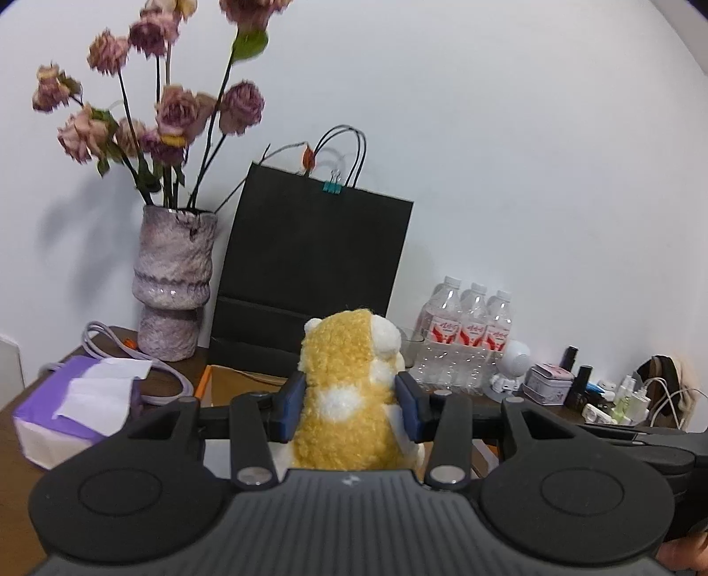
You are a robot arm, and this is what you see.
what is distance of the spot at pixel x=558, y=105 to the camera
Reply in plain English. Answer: Relative to the camera, the spot at pixel x=558, y=105 sits at a depth of 573 millimetres.
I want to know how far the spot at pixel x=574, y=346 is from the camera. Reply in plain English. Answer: The camera depth at the spot at pixel x=574, y=346 is 728 millimetres.
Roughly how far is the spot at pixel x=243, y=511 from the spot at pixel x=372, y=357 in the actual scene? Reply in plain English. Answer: The direct distance between the spot at pixel x=243, y=511 and the spot at pixel x=372, y=357 works out to 103 millimetres.
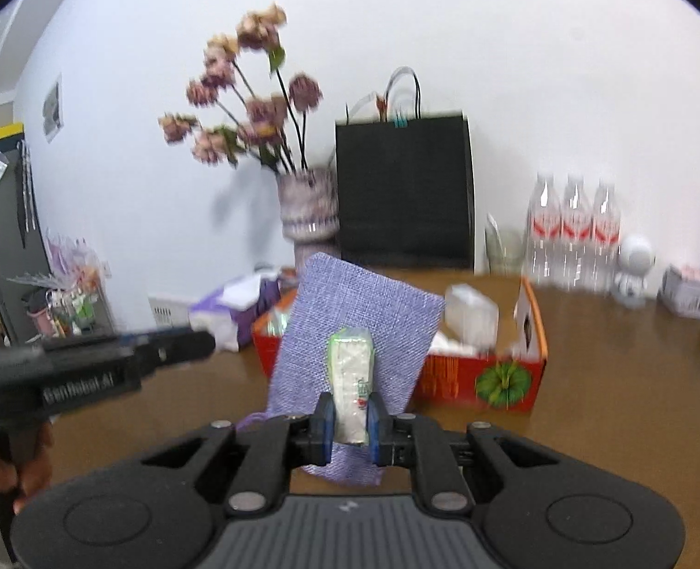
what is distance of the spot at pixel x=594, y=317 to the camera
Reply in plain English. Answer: Relative to the camera, the spot at pixel x=594, y=317 sits at a depth of 474 millimetres.
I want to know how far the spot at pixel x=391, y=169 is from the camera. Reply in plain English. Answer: The camera depth at the spot at pixel x=391, y=169 is 595 millimetres.
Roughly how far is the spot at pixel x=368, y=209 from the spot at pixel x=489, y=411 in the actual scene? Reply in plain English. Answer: The direct distance between the spot at pixel x=368, y=209 and the spot at pixel x=489, y=411 works out to 432 millimetres.
